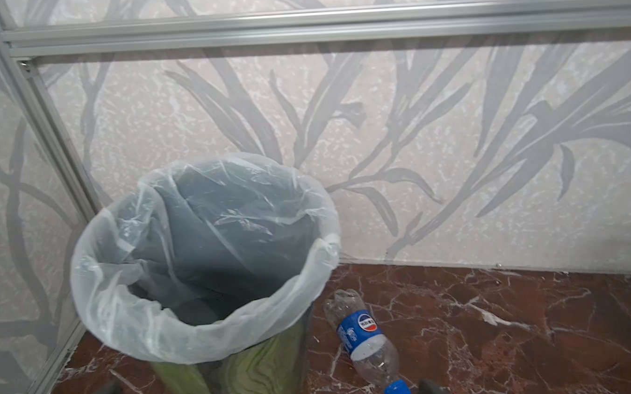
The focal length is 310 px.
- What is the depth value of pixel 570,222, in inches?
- about 23.8 inches
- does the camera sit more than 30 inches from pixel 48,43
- no
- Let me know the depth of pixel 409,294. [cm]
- about 56.8 centimetres
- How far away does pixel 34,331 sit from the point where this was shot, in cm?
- about 45.5 centimetres
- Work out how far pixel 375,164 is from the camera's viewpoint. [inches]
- about 21.4 inches
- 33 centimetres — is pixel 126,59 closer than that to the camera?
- no
